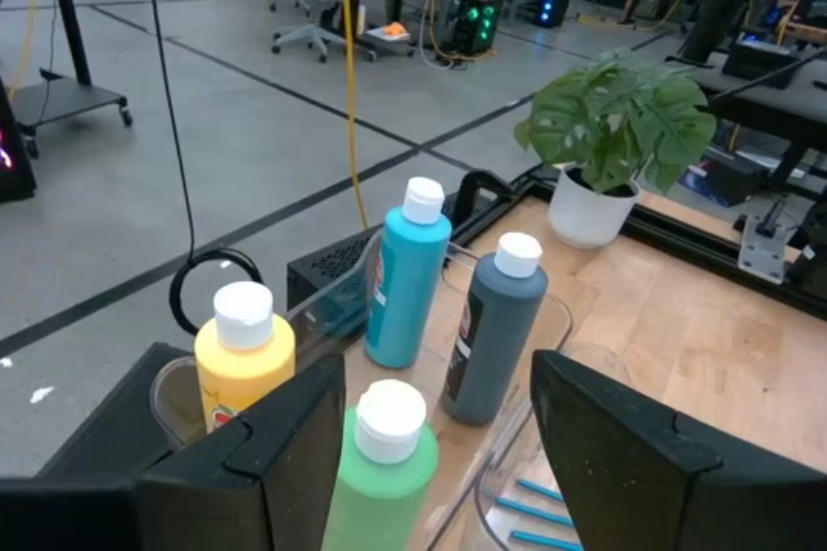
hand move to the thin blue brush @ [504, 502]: 7.3 centimeters right, 21.7 centimeters down, 18.3 centimeters forward.
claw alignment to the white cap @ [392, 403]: 0.9 centimeters left, 6.0 centimeters down.
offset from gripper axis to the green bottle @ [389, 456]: 1.0 centimeters left, 8.1 centimeters down.
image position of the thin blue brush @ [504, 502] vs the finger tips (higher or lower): Lower.
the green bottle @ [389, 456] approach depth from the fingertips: 6.8 centimeters.
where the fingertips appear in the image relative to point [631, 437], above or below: Above.
